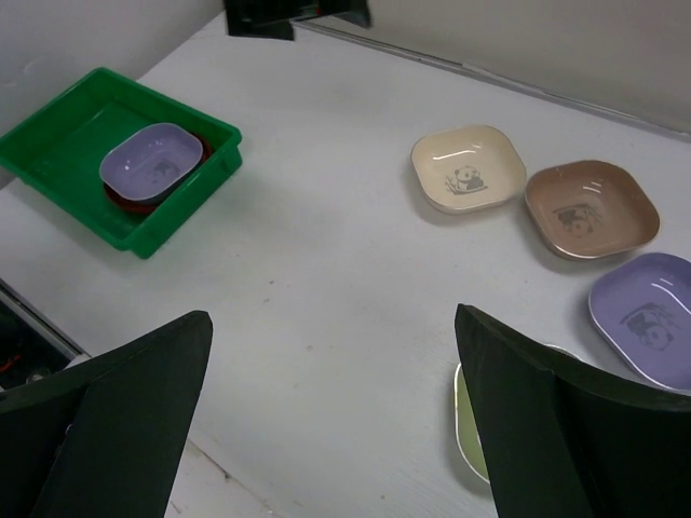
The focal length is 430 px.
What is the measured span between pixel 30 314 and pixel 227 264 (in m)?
0.28

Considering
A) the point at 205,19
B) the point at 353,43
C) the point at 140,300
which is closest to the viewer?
the point at 140,300

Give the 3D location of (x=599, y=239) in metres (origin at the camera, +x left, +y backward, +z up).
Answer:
(-0.322, -0.541, 0.030)

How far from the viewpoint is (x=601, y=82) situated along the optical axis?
64.8cm

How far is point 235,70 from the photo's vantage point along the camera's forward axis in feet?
2.67

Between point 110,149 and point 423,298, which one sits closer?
point 423,298

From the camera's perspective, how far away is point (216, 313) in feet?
1.82

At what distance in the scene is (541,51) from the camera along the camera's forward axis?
2.175 feet

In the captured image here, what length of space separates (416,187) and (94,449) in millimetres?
578

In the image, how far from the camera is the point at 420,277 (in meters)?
0.55

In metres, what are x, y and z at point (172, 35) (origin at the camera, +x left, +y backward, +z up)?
(0.381, -0.918, 0.494)

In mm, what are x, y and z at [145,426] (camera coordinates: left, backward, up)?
(48, -101, -39)

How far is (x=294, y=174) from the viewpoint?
2.169 feet

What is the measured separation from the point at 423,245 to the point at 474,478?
281 millimetres

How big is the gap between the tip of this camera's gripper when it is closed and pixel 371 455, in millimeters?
353

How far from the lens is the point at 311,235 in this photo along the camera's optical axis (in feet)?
1.96

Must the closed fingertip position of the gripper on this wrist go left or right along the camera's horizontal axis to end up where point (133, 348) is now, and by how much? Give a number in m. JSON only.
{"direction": "left", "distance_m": 0.048}

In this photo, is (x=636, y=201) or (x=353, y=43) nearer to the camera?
(x=636, y=201)

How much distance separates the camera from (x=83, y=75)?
2.617ft

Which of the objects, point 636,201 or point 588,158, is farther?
point 588,158

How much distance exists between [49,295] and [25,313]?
37mm

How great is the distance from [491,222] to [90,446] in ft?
1.84

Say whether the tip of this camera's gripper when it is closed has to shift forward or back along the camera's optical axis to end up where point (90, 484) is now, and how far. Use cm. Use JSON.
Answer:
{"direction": "back", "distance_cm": 6.9}

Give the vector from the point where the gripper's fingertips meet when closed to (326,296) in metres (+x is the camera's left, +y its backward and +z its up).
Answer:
(0.022, -0.399, -0.024)

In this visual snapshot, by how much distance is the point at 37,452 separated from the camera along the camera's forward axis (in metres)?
0.07

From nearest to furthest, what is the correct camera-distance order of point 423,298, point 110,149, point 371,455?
1. point 371,455
2. point 423,298
3. point 110,149

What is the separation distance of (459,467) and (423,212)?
0.33m
